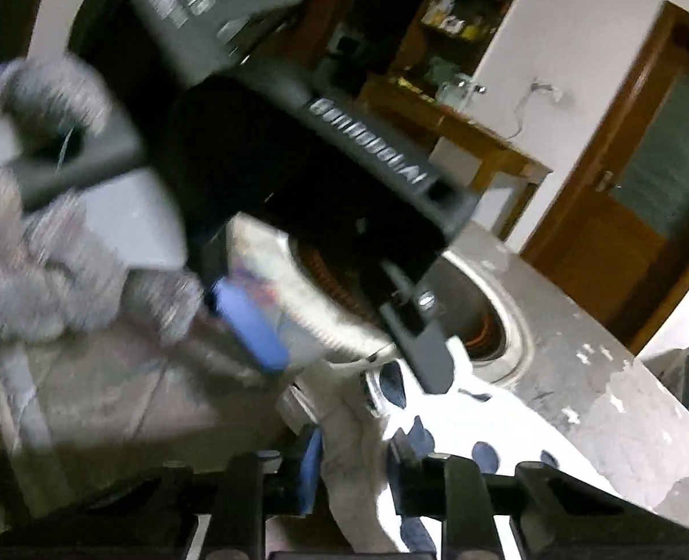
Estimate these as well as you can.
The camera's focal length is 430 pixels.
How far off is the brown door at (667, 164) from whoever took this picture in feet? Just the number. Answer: 5.9
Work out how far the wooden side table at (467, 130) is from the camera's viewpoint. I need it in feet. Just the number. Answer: 5.2
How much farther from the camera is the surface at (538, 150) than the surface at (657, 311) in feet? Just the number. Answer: 1.2
